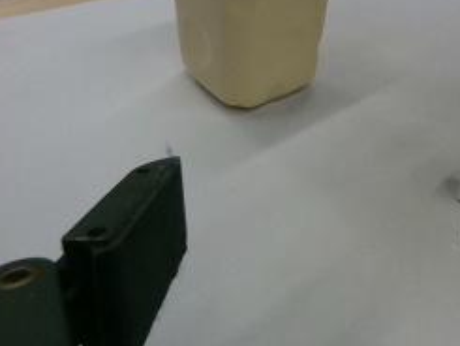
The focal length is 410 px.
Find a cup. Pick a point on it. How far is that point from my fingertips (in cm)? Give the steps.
Where the fingertips would meet: at (327, 179), depth ≈ 11.4 cm
Cup: at (254, 14), depth ≈ 23.2 cm
Forward = object depth − fingertip depth = 23.2 − 11.4 = 11.8 cm
Right of the fingertips ≈ -3.1 cm
Down from the fingertips ≈ -8.6 cm
Distance = √(forward² + right² + down²) = √(11.8² + (-3.1)² + (-8.6)²) = 14.9 cm
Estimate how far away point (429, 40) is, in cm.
40.2
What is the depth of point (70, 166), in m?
0.235
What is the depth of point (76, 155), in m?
0.243
